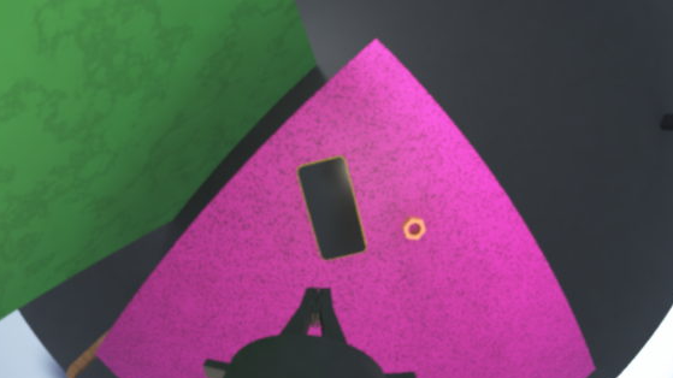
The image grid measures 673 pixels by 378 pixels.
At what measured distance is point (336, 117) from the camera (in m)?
0.408

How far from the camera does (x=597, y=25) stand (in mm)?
1104

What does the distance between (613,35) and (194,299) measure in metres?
2.718

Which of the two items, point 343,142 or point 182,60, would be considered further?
point 182,60

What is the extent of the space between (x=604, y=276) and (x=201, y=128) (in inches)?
110.02

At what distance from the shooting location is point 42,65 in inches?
7.25

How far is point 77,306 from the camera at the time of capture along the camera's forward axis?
1.591m

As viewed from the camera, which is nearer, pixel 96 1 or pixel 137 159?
pixel 96 1

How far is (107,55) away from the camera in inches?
11.08

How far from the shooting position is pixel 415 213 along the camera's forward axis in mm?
433

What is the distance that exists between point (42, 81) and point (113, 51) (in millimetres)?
119

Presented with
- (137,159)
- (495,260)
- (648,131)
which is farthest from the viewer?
(648,131)

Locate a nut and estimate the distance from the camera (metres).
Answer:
(417,231), 0.431 metres

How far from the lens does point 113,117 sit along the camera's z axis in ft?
1.313

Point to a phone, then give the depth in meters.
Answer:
(332, 207), 0.425 meters

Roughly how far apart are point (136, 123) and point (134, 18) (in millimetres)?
275

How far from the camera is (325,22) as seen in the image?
1.195 m

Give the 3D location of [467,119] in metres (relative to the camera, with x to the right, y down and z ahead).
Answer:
(0.655, -0.340, 1.270)

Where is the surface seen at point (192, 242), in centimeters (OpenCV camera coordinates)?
(-25.7, 9.7, 45.1)
